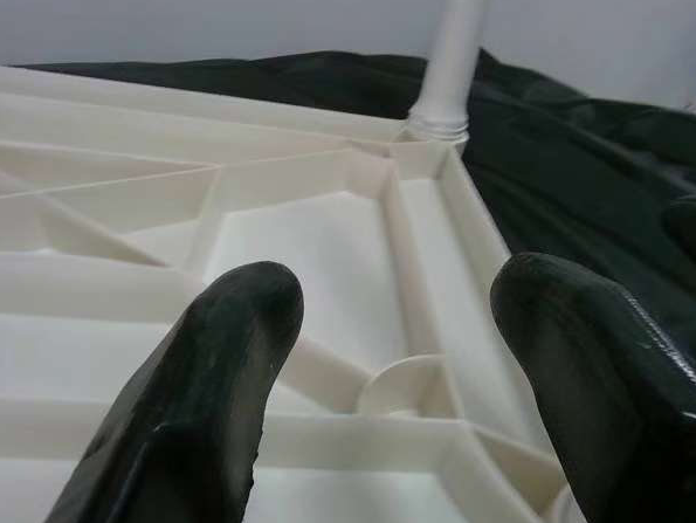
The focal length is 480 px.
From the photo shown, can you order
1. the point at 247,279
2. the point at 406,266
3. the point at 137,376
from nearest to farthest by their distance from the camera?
the point at 137,376, the point at 247,279, the point at 406,266

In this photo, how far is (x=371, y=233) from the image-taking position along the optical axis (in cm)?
29.1

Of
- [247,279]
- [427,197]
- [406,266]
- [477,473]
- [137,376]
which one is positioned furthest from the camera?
[427,197]

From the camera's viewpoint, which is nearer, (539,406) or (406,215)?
(539,406)

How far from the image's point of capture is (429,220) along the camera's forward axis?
0.30m

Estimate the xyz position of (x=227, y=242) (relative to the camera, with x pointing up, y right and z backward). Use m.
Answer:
(0.010, -0.065, -0.260)

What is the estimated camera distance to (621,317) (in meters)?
0.07

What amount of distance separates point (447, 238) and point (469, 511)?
0.17m

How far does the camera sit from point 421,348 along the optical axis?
0.20 m

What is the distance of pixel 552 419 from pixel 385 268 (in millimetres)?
188

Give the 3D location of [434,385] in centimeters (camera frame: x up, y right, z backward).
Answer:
(-4.6, 3.3, -17.8)

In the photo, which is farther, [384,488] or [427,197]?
[427,197]

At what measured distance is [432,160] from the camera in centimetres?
34.5

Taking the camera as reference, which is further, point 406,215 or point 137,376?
point 406,215

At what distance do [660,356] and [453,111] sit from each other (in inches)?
12.18

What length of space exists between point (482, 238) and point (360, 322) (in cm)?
9.1

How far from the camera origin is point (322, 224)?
0.29 m

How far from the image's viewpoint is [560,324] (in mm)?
75

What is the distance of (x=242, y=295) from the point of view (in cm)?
7.6

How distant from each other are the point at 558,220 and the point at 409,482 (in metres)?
0.28

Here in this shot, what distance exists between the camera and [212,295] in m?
0.08

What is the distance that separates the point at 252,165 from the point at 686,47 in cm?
91.3

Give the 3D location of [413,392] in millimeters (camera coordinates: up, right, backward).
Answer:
(-49, 25, -179)
